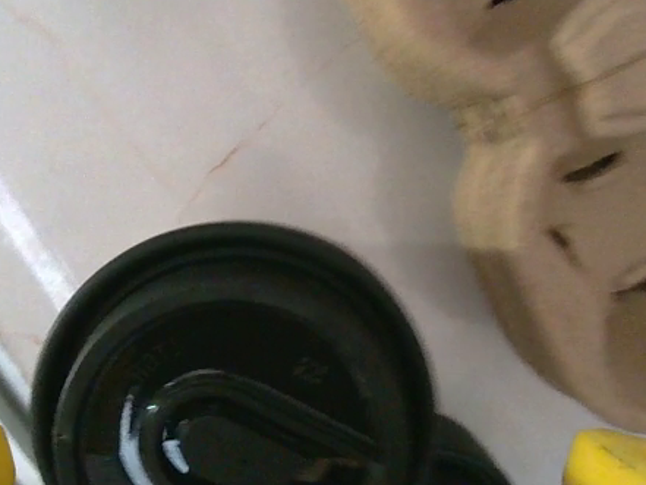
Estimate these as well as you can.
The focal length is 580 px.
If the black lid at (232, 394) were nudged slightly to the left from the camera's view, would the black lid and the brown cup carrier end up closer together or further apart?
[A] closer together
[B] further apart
[B]
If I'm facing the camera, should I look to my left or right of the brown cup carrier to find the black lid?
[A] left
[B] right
[B]
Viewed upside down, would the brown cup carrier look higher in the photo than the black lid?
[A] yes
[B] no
[B]
